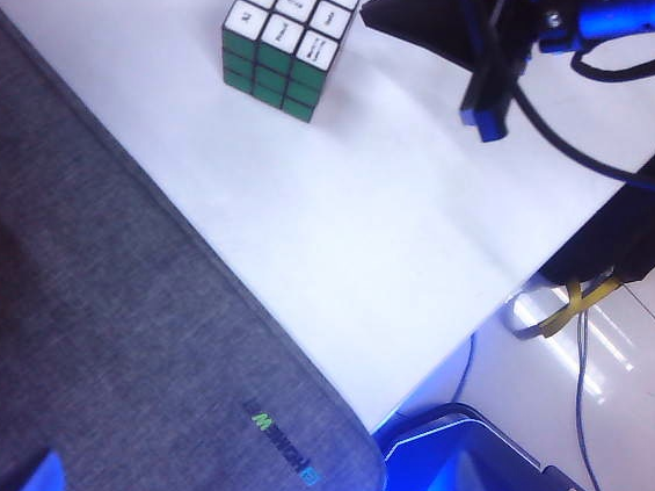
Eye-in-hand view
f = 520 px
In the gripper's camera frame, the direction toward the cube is up.
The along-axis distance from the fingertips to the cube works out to twenty-two centimetres.
